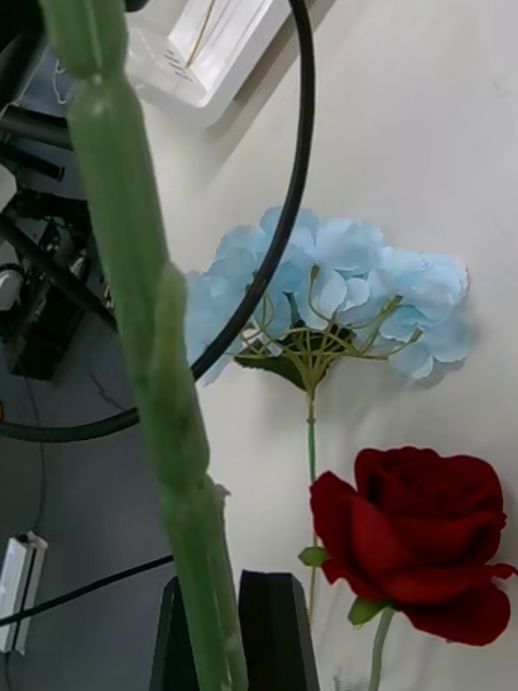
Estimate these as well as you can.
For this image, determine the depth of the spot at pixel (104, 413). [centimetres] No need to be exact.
222
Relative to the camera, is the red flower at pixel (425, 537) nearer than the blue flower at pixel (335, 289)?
yes
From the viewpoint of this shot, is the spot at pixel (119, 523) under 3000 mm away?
yes
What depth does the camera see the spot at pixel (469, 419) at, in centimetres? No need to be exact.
32
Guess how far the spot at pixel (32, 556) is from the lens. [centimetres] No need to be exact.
232
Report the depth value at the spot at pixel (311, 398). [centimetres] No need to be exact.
36
